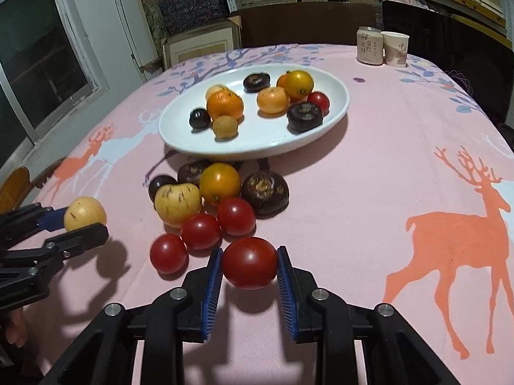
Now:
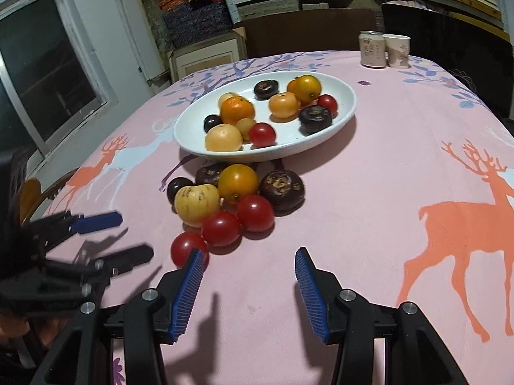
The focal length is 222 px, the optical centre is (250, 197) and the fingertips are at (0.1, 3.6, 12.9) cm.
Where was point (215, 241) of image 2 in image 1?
[195, 244]
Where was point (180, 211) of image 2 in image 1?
[160, 212]
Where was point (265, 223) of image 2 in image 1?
[246, 228]
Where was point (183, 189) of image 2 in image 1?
[164, 189]
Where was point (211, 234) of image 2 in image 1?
[191, 237]
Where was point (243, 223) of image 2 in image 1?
[223, 226]
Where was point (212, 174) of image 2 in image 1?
[194, 172]
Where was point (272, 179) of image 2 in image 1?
[255, 181]
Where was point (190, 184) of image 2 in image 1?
[171, 182]
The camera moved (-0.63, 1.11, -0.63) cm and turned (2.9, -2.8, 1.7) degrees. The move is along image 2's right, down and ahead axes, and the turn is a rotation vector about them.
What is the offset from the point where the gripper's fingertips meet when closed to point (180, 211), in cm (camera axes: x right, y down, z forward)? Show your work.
Same point in image 1: (160, 212)
Lens distortion: too large to triangulate
Depth ≈ 18.4 cm
Right of the camera ≈ -6.0 cm
Down from the camera ≈ 1.2 cm
Offset = (right, down, depth) − fingertips = (-6.0, 1.2, 18.4) − (0.1, 3.6, 12.9) = (-6.1, -2.4, 5.5) cm
Is that point where the fingertips would close? no
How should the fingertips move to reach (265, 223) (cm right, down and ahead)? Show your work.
Same point in image 1: (246, 228)
Lens distortion: small
Corrected for the turn = (246, 228) rotated by (-2.9, 2.8, -1.7) degrees = (258, 240)
Disparity in y = 240 − 223 = 17 px
Pixels from centre = 240 − 197 = 43 px
Depth = (focal length × move down − pixels from centre × move ahead) / disparity = (222 × 1.11 − 43 × (-0.63)) / 17 = (246.42 − (-27.09)) / 17 = 273.51 / 17 = 16.1 cm
Right of the camera = (x − centre x) × depth / focal length = (265 − 250) × 16.1 / 222 = 1.1 cm
Down from the camera = (y − centre y) × depth / focal length = (223 − 197) × 16.1 / 222 = 1.9 cm
Offset = (right, down, depth) − fingertips = (1.1, 1.9, 16.1) − (0.1, 3.6, 12.9) = (1.0, -1.7, 3.2) cm
Is that point where the fingertips would close? no
